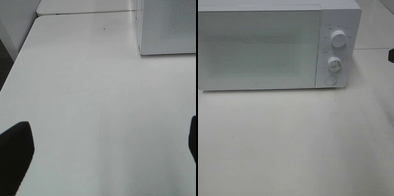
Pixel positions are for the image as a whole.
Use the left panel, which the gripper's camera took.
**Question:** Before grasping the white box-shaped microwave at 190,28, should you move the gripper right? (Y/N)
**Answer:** Y

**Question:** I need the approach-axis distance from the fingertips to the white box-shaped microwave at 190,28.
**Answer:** 37.7 cm

